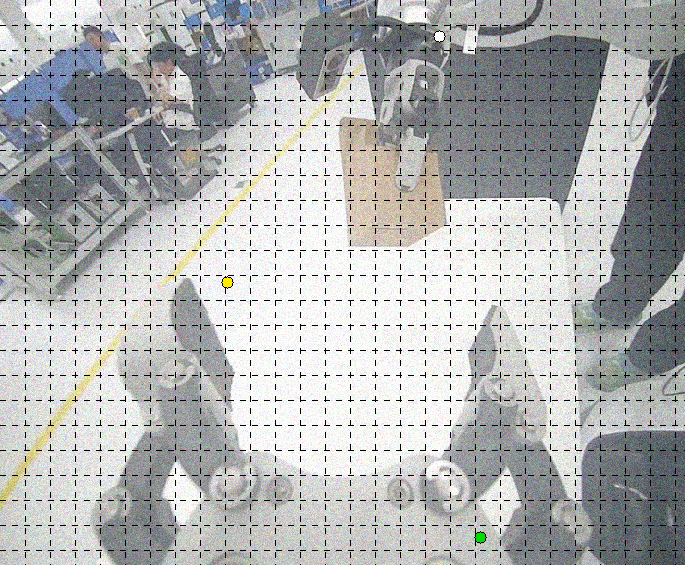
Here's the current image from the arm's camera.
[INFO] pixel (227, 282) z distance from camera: 173.8 cm
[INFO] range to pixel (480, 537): 5.2 cm
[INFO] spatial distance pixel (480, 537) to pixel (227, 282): 184.0 cm
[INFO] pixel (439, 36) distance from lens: 27.7 cm
